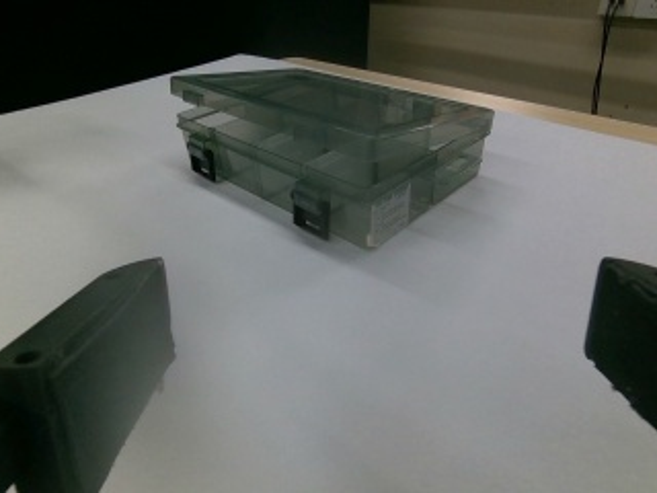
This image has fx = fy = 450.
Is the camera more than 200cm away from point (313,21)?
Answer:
No
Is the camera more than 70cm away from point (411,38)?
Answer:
Yes
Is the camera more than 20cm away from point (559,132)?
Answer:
Yes
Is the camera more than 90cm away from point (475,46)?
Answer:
Yes
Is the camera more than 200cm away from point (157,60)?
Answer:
No
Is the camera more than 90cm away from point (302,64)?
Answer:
No
